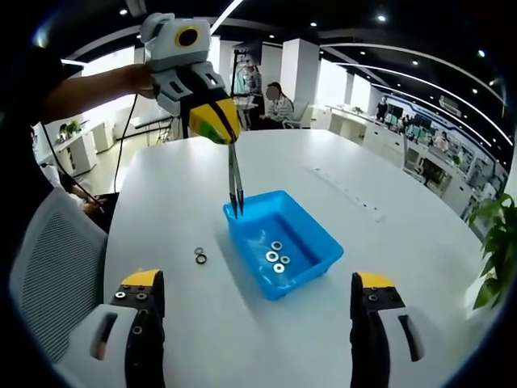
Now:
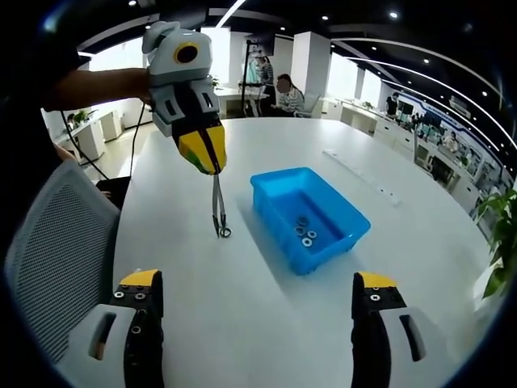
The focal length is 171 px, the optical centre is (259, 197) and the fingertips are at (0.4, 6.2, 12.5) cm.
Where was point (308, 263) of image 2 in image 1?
[279, 291]
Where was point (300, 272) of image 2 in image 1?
[271, 299]
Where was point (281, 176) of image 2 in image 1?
[255, 202]
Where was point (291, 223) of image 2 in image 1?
[263, 249]
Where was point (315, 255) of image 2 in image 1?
[286, 282]
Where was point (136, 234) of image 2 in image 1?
[124, 255]
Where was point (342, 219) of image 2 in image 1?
[316, 244]
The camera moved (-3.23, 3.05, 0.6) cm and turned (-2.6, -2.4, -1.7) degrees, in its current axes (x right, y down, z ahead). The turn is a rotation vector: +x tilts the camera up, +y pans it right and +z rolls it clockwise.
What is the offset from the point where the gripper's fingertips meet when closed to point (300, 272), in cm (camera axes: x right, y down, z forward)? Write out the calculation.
Same point in image 1: (271, 299)
Lens distortion: too large to triangulate
Depth ≈ 19.1 cm
Right of the camera ≈ 5.1 cm
Down from the camera ≈ 9.1 cm
From the fingertips = (right, down, depth) - fingertips = (5.1, 9.1, 19.1) - (0.4, 6.2, 12.5) = (4.7, 2.9, 6.6) cm
Between the fingers? no
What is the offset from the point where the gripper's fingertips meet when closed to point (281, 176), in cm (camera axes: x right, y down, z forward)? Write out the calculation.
Same point in image 1: (255, 202)
Lens distortion: small
Without the rotation = (255, 202) rotated by (2.6, 2.4, 1.7) degrees = (262, 194)
Disparity in x = 262 - 281 = -19 px
Pixels from centre = 262 - 259 = 3 px
Depth = (focal length * move right - pixels from centre * move ahead) / disparity = (171 * (-3.23) - 3 * 0.6) / (-19) = (-552.33 - 1.8) / (-19) = -554.13 / (-19) = 29.2 cm
Right of the camera = (x - centre x) * depth / focal length = (281 - 259) * 29.2 / 171 = 3.8 cm
Down from the camera = (y - centre y) * depth / focal length = (176 - 197) * 29.2 / 171 = -3.6 cm
From the fingertips = (right, down, depth) - fingertips = (3.8, -3.6, 29.2) - (0.4, 6.2, 12.5) = (3.4, -9.8, 16.7) cm
Between the fingers? no
